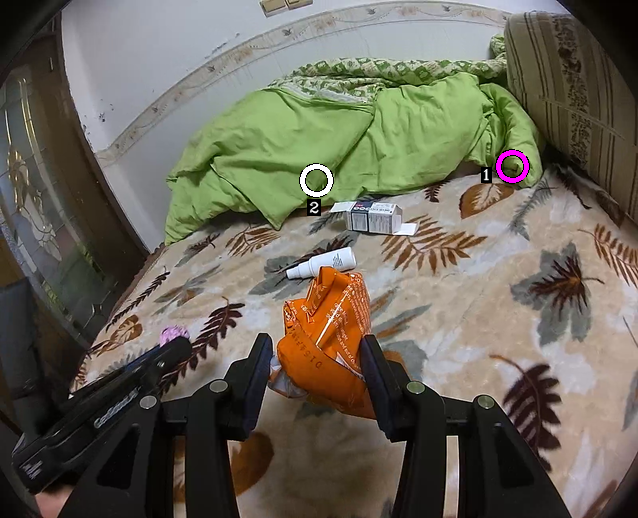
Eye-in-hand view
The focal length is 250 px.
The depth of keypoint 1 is 33 cm.
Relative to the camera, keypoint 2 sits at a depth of 48 cm.
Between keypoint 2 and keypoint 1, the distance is 42 cm.
